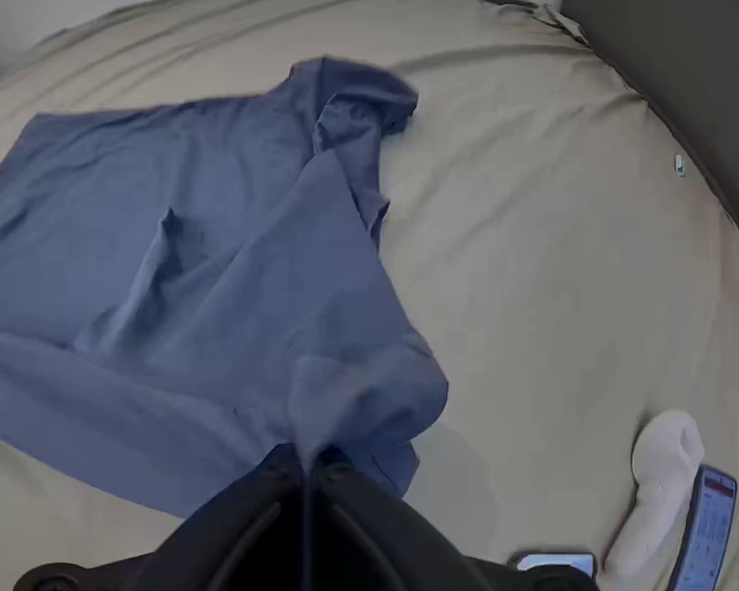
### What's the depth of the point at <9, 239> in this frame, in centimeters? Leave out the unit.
24.9

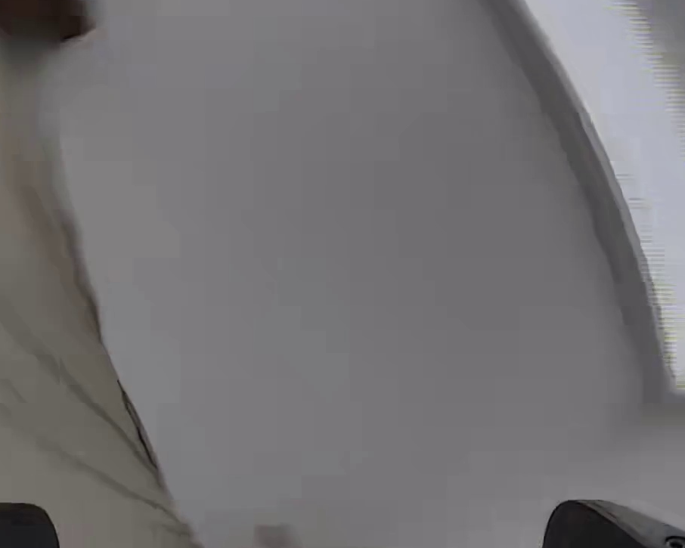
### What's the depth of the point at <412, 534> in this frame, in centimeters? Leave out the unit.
130.3

